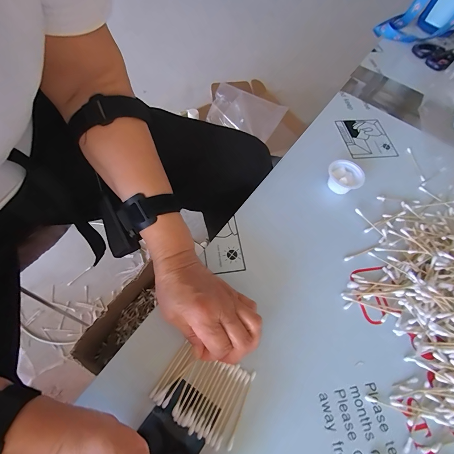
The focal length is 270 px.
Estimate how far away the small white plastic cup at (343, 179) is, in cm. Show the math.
Endpoints: (328, 178), (365, 178)
True span ≈ 5.7 cm
Span in pixels = 365 - 328 = 37 px
Depth = focal length × true span / span in pixels = 270 × 5.7 / 37 = 41.6 cm
